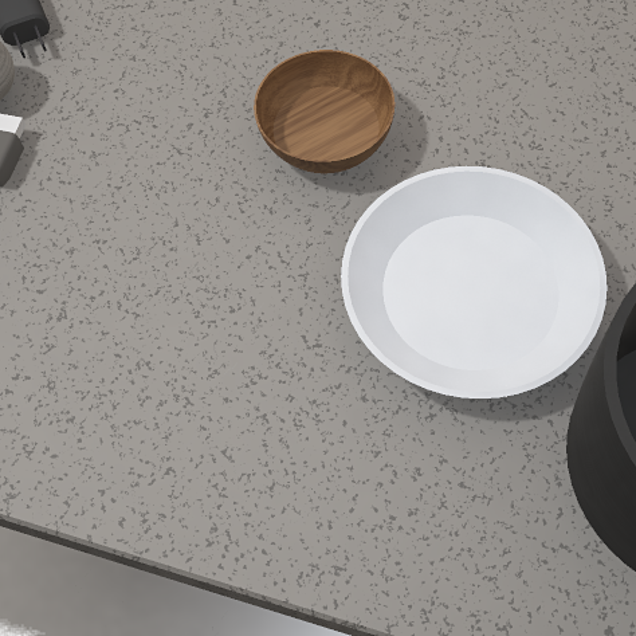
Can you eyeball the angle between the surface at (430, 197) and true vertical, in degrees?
49 deg

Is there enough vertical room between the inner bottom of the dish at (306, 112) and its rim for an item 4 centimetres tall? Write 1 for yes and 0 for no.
0

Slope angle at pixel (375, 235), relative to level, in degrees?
41 deg

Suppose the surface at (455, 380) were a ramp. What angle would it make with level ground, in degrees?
41 deg

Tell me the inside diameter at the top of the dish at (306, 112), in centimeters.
7 centimetres

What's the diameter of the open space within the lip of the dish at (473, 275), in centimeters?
13 centimetres

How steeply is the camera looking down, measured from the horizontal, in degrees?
63 deg

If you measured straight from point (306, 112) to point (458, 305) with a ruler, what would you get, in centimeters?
15 centimetres

